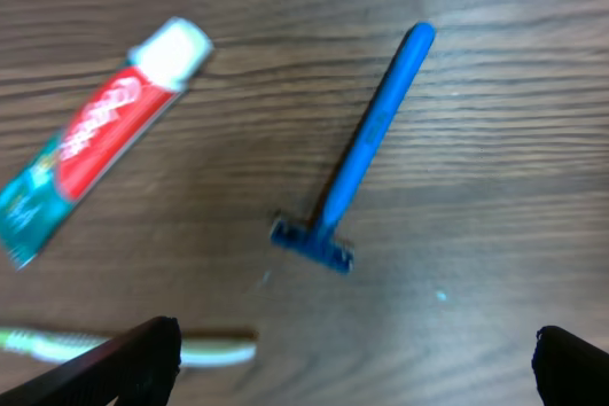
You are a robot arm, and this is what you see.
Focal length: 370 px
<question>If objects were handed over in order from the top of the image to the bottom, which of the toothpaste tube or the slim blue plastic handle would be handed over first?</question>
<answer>the slim blue plastic handle</answer>
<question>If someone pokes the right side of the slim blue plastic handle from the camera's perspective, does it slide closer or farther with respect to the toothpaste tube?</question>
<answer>closer</answer>
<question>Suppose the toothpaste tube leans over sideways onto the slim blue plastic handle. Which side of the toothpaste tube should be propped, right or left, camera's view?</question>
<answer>right</answer>
